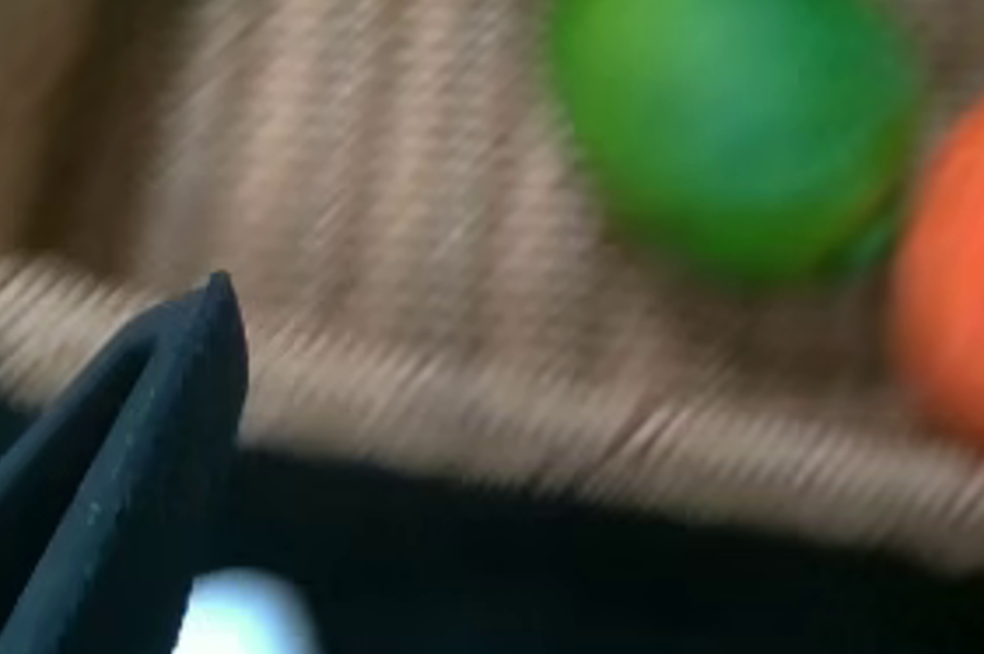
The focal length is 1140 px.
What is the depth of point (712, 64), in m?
0.20
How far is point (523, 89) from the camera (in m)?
0.26
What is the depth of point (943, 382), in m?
0.20
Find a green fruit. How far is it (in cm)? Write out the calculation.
Location: (733, 71)
Edges: (555, 94), (919, 94)
Size in the image = 919 − 555 = 364 px
Actual size ≈ 6.6 cm
Depth = focal length × actual size / size in the image = 1140 × 6.6 / 364 = 20.7 cm
